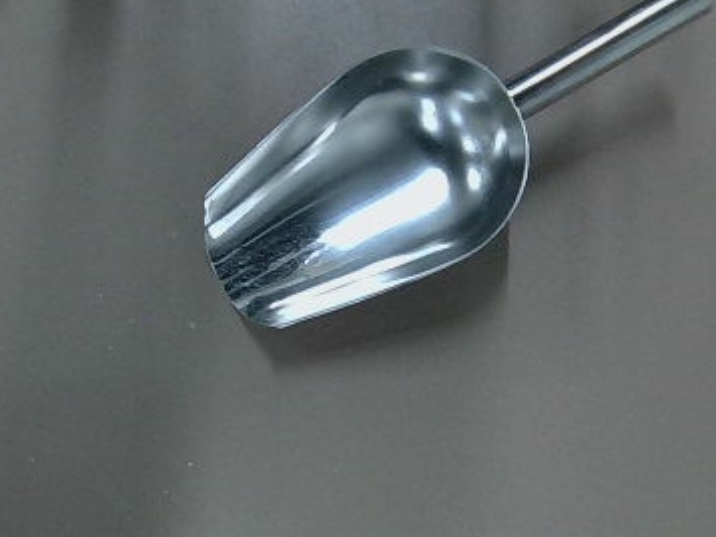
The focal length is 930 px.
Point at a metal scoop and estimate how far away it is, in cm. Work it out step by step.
Location: (396, 171)
Endpoints: (210, 261), (678, 27)
Size in pixels = √((678 − 210)² + (261 − 27)²) = 523 px
True size ≈ 22.3 cm
Distance = focal length × true size / size in pixels = 930 × 22.3 / 523 = 39.7 cm
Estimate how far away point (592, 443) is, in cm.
41.3
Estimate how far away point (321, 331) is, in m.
0.421
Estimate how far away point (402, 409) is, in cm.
41.5
